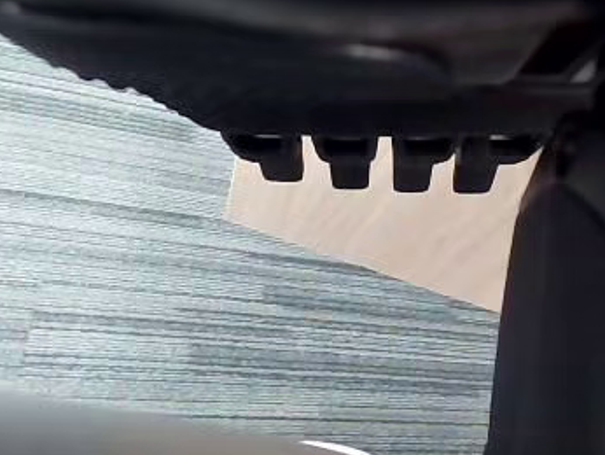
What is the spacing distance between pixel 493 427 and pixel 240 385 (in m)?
0.55

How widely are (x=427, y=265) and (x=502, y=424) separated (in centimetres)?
51.2

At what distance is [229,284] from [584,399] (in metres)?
0.59

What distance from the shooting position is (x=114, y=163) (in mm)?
638

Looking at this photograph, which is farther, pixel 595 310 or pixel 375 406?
pixel 375 406

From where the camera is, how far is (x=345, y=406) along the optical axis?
589 millimetres

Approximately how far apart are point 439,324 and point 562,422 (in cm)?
62.5

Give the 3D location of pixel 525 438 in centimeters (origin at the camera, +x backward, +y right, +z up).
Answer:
(-5.1, 2.3, -2.2)

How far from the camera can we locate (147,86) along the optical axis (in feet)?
0.23

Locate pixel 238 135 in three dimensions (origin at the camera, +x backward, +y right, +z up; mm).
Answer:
(-97, -11, 16)

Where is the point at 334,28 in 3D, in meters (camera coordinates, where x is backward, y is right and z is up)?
(-0.048, 0.003, 0.018)

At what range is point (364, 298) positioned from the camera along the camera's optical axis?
0.64 m

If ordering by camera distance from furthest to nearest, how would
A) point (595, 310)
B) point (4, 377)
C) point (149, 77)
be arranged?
1. point (4, 377)
2. point (149, 77)
3. point (595, 310)

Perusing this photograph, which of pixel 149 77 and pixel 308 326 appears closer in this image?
pixel 149 77

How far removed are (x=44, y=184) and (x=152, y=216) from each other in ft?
0.36

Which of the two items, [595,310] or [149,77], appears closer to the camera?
[595,310]

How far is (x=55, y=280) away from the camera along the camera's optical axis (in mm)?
586

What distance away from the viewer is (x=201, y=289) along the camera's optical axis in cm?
61.1

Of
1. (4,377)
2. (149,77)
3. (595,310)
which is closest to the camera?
(595,310)

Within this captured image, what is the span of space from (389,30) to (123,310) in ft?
1.92

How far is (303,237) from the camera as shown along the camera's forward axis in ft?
1.90

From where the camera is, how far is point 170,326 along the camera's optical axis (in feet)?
1.94

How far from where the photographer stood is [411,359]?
62.1 cm
